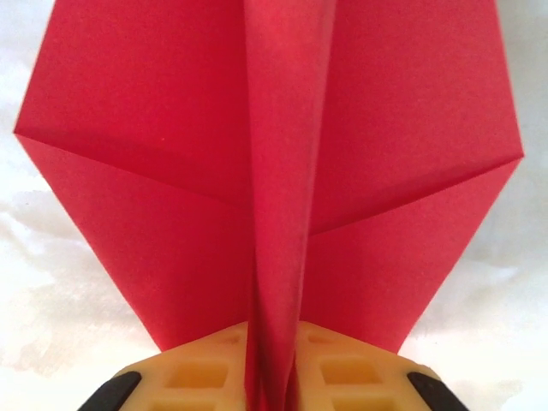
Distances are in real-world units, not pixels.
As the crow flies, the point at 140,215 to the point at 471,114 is 81 mm.
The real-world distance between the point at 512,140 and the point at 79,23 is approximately 101 mm.
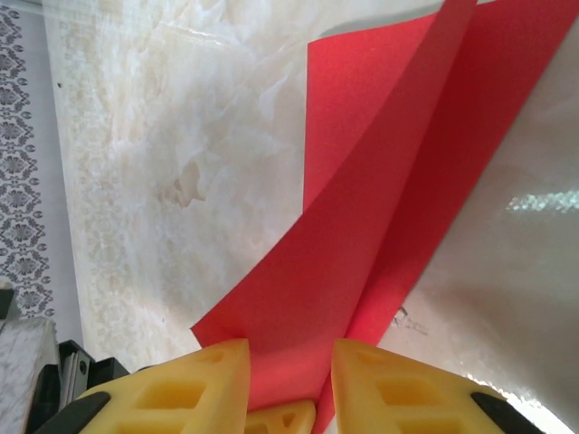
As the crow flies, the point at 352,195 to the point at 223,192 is 119 mm.
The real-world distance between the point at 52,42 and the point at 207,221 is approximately 545 mm.
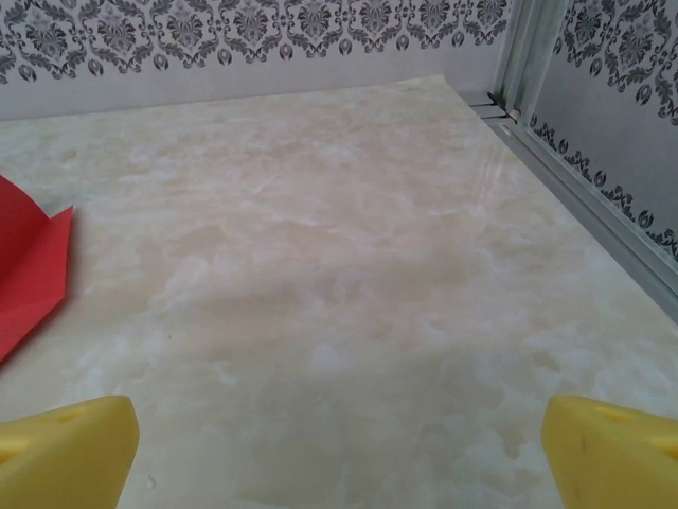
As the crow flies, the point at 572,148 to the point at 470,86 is 125 mm.
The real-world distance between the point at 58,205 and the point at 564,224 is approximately 358 mm.
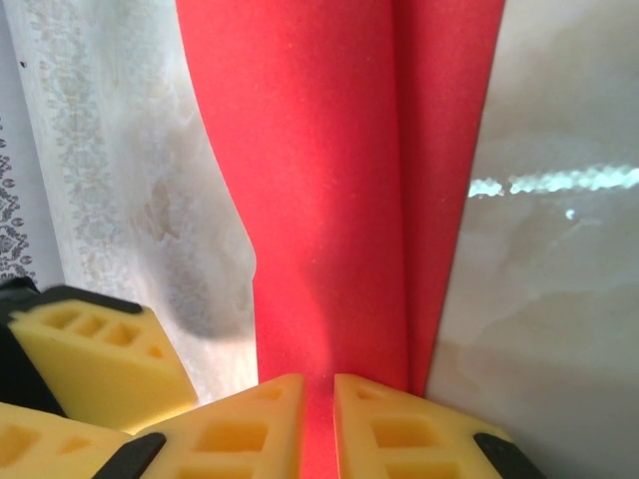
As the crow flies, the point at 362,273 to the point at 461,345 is 24 mm.
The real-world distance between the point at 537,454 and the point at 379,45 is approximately 74 mm.
